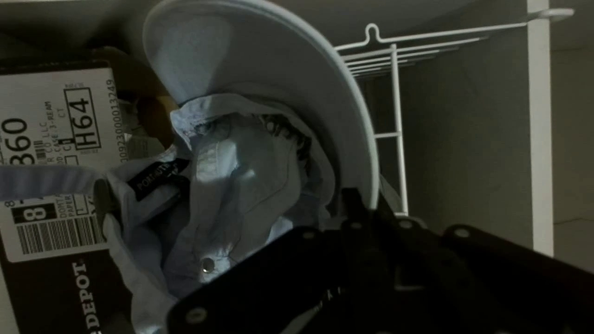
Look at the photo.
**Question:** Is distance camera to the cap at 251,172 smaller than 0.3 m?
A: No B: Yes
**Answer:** B

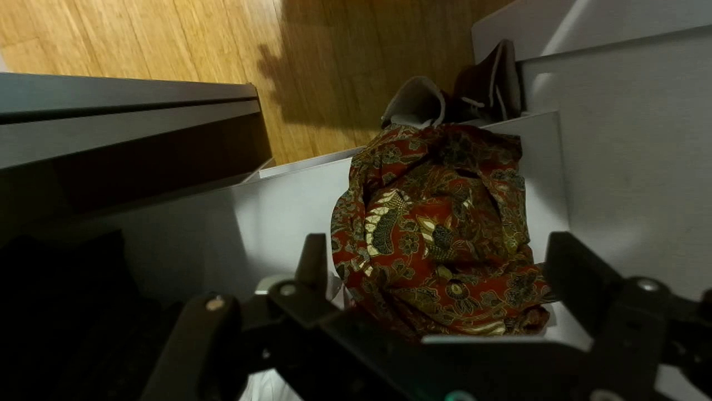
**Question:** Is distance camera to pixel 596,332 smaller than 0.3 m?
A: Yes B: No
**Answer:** A

